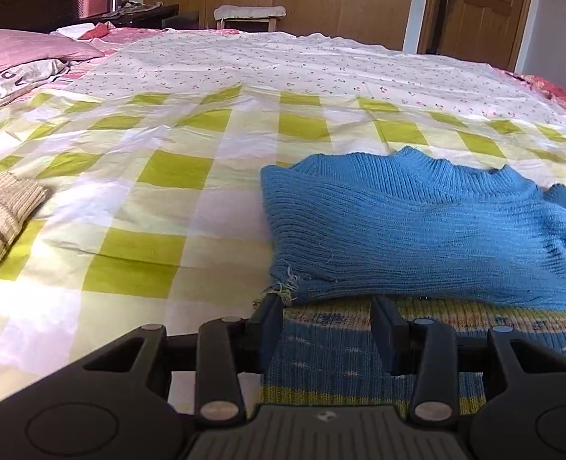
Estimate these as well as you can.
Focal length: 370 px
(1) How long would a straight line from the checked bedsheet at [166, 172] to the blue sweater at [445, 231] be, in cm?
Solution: 21.8
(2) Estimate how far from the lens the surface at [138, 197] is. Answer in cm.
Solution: 25.7
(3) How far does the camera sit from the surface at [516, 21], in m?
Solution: 2.132
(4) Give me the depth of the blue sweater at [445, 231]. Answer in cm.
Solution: 22.3
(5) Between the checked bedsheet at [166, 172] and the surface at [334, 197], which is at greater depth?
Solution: checked bedsheet at [166, 172]
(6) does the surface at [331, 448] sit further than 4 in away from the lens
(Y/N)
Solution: N
